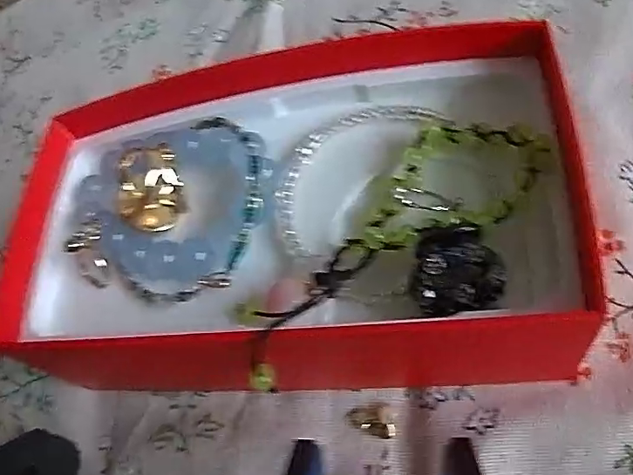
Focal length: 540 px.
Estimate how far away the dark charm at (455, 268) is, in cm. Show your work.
True size ~ 2.3 cm
Opposite edges: (410, 277), (501, 260)
Size in pixels = sqrt((501 - 410)**2 + (277 - 260)**2) = 93 px
Distance = focal length * true size / size in pixels = 540 * 2.3 / 93 = 13.4 cm
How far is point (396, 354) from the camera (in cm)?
12.9
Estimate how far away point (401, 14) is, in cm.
20.9
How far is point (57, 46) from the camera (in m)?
0.287
